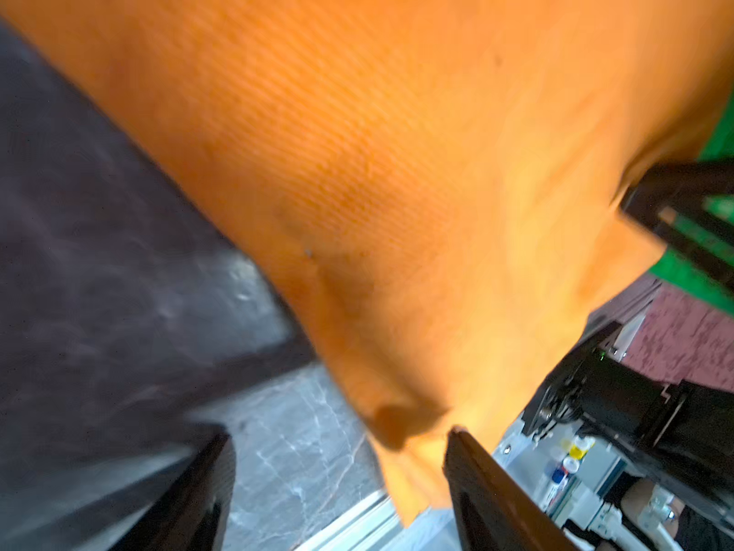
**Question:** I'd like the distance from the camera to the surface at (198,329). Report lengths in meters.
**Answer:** 0.072 meters

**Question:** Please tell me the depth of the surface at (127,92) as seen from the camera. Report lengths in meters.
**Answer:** 0.047 meters

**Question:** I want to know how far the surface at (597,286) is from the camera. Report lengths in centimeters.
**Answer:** 18.0 centimeters

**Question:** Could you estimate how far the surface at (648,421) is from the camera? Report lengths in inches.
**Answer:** 11.6 inches

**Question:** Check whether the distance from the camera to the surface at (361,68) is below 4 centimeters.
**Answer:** no

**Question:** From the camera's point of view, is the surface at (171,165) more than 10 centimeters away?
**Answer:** no

